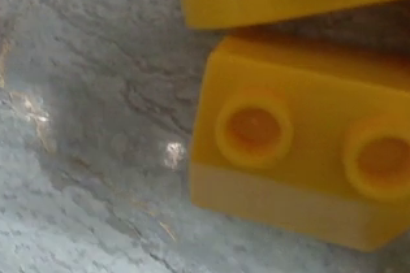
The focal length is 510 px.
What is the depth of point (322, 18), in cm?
8.8
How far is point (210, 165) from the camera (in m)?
0.07
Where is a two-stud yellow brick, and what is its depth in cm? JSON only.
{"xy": [324, 138], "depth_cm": 6.9}
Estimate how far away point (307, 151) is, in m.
0.07
